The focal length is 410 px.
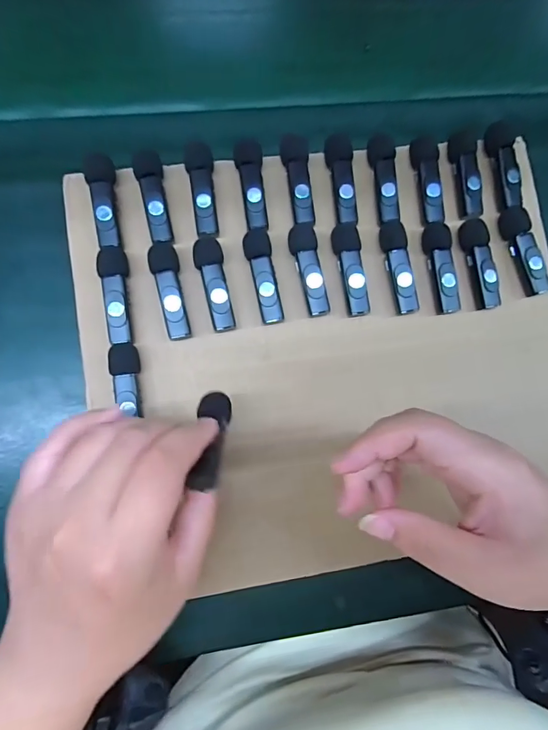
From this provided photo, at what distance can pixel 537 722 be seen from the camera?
206mm

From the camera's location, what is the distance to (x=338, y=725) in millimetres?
230

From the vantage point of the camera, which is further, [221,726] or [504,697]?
[221,726]

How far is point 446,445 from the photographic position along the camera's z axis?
17.6cm

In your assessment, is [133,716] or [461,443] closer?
[461,443]

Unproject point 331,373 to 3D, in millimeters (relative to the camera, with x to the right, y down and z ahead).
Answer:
(41, 6, 296)

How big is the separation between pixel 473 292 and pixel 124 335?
0.814 ft

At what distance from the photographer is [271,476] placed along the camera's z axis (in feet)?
0.94

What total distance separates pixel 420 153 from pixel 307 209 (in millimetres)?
97

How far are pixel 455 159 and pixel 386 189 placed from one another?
61mm

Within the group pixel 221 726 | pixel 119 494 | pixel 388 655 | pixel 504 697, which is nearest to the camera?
pixel 119 494

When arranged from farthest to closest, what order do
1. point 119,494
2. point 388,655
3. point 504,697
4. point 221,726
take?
point 388,655, point 221,726, point 504,697, point 119,494

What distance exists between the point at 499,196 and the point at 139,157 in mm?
263

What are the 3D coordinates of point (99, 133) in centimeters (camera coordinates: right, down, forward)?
(-13.6, -18.0, 32.1)

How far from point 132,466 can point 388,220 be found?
236 mm

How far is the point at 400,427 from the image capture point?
18.3cm

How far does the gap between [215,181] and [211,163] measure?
0.041 ft

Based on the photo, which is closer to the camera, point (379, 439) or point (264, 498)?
point (379, 439)

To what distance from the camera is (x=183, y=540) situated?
7.78 inches

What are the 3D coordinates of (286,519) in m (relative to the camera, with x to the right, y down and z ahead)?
(0.009, 0.106, 0.282)

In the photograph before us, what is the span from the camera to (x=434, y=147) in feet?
0.98

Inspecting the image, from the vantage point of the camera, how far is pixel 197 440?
194 millimetres

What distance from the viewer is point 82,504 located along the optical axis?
166 mm
